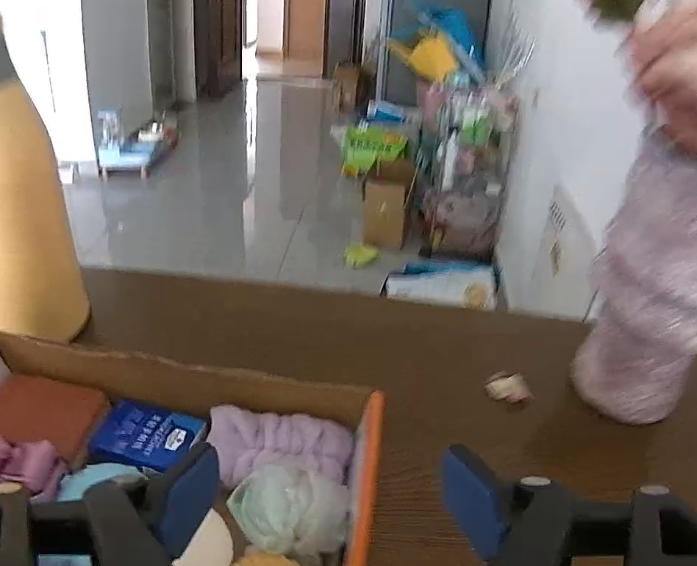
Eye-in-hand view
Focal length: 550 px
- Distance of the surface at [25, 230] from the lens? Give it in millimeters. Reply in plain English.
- The camera is separated from the surface at [25, 230] by 390 mm.
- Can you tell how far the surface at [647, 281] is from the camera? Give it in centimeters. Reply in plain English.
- The surface at [647, 281] is at a depth of 36.3 cm.
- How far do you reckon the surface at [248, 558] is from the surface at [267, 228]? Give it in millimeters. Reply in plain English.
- Straight-line distance, the surface at [248, 558] to the surface at [267, 228]: 2111 mm.
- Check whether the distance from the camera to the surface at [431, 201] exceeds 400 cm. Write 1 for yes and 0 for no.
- 0
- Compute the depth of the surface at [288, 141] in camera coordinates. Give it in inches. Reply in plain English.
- Along the camera's viewing axis, the surface at [288, 141] is 126.7 in out.
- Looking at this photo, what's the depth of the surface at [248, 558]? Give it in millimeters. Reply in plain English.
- From the lens, the surface at [248, 558] is about 264 mm away.
